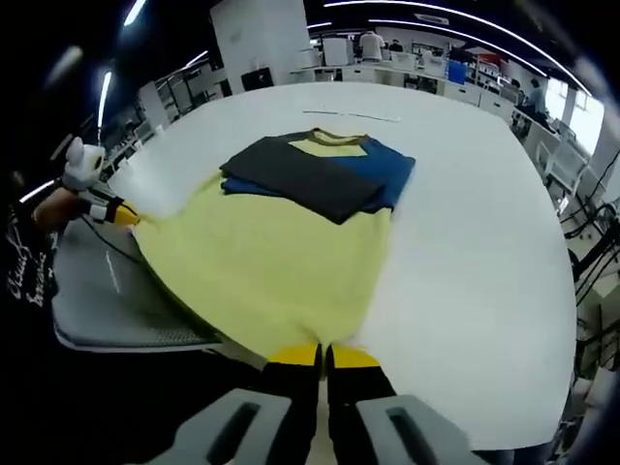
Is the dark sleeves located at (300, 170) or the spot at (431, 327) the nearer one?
The spot at (431, 327), it seems.
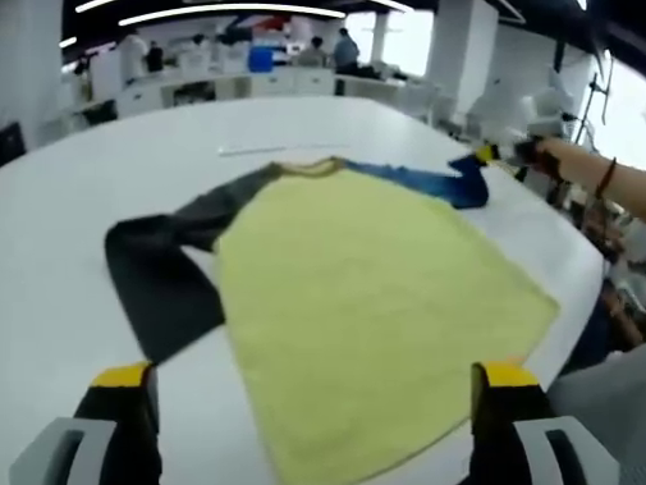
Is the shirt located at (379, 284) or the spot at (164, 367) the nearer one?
The spot at (164, 367), it seems.
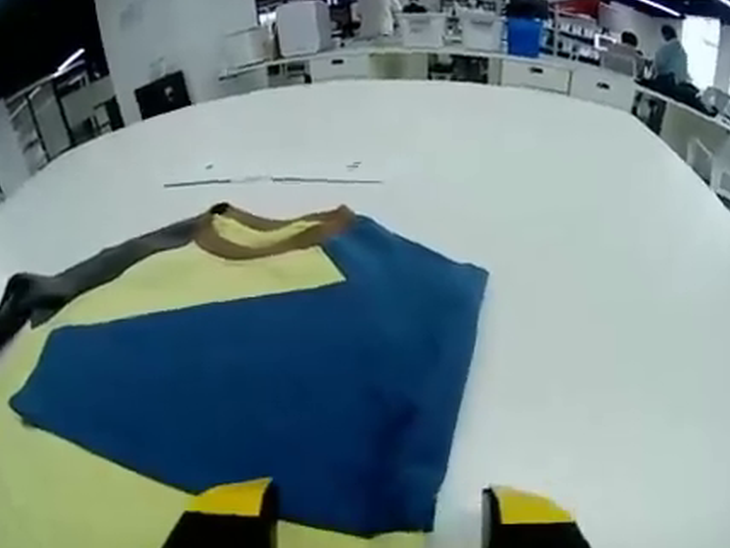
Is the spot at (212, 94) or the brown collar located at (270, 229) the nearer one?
The brown collar located at (270, 229), it seems.
